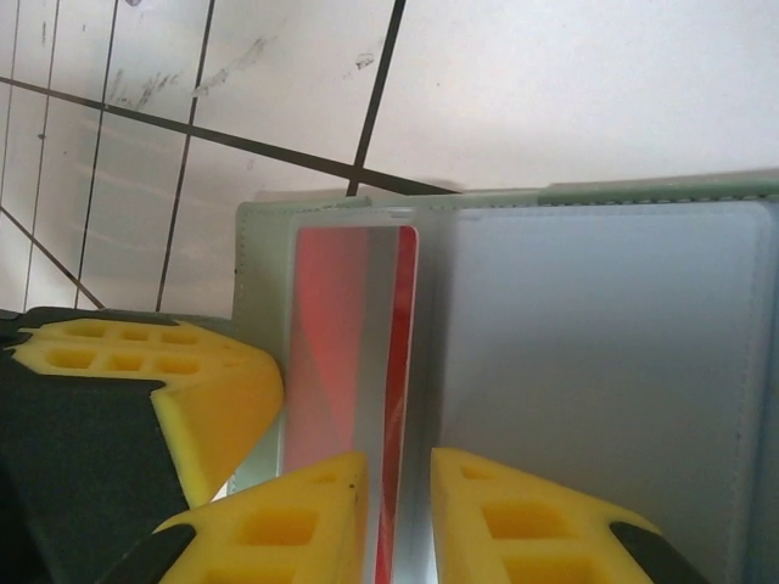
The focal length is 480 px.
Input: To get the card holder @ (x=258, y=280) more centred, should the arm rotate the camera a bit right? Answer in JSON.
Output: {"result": "no"}
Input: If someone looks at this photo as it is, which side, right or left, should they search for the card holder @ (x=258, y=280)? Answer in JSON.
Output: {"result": "left"}
